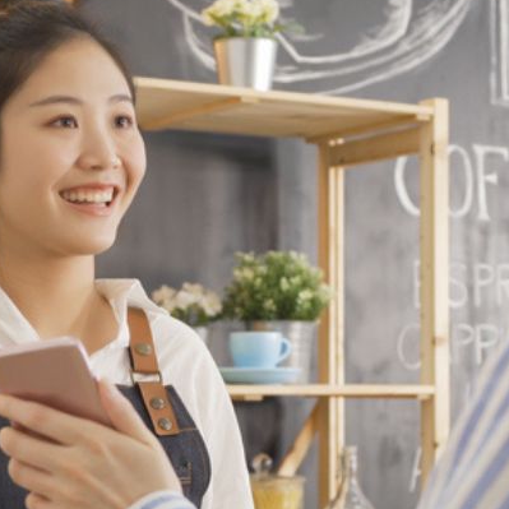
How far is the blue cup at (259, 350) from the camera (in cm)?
307.4
